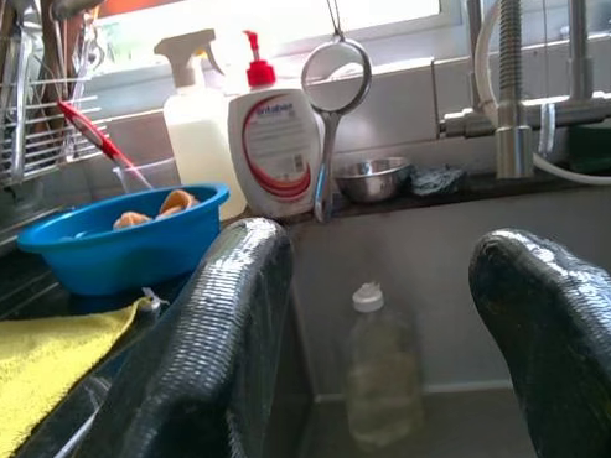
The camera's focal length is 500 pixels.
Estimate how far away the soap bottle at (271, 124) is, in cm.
51.6
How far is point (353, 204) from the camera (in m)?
0.530
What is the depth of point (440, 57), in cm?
61.7
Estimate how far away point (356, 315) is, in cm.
48.6
